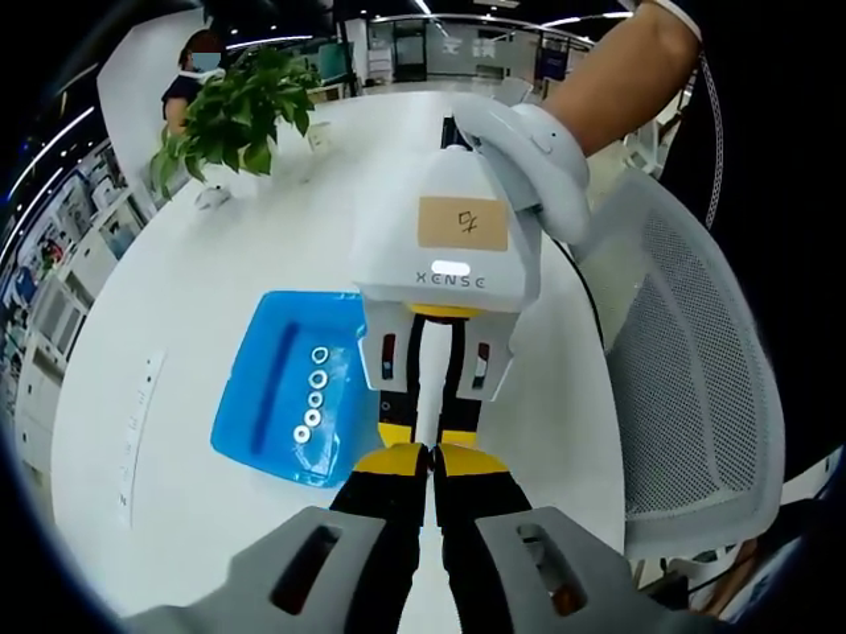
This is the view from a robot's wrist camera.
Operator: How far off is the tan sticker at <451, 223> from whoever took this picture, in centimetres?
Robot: 7.5 cm
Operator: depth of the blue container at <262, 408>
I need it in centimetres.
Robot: 23.0 cm
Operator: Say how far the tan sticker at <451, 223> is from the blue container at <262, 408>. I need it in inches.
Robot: 10.2 in
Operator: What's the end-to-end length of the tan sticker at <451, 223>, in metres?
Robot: 0.025 m
